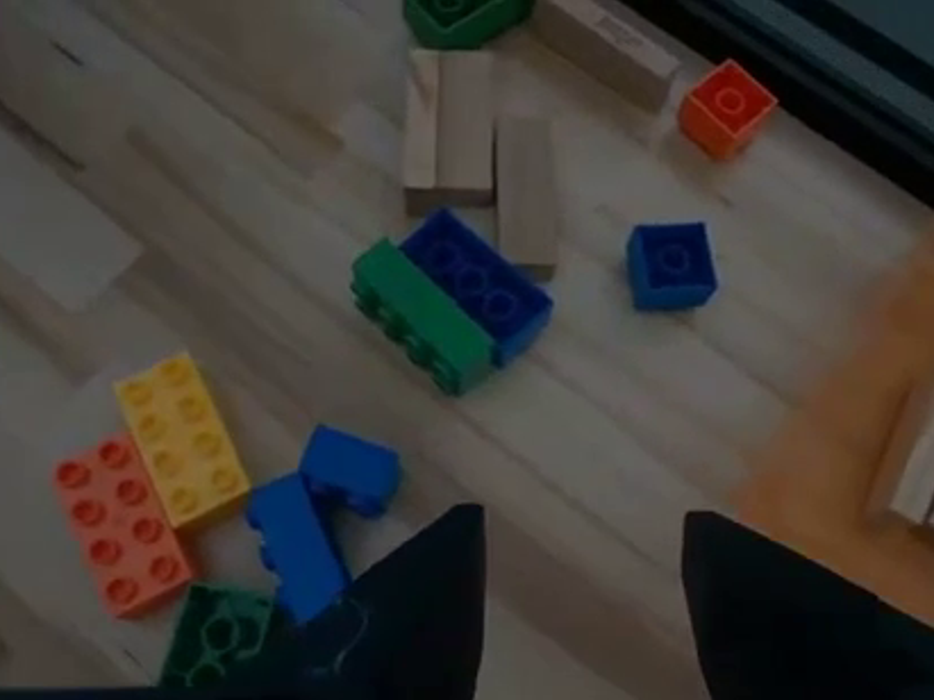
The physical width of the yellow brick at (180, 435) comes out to 3 cm.
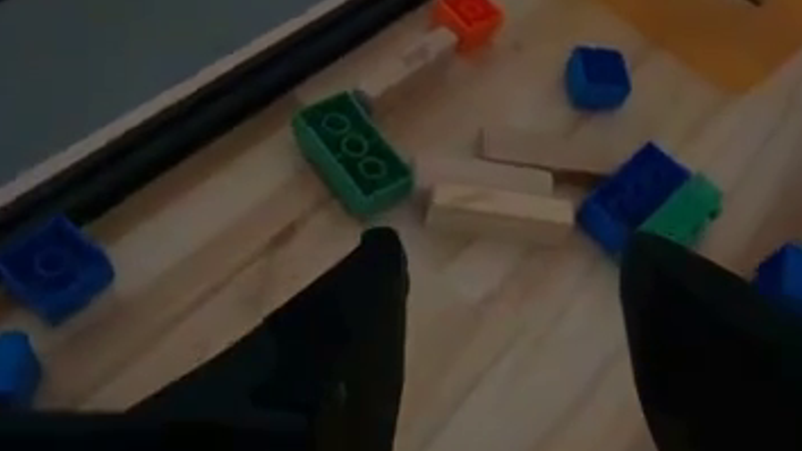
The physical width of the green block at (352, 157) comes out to 4 cm.
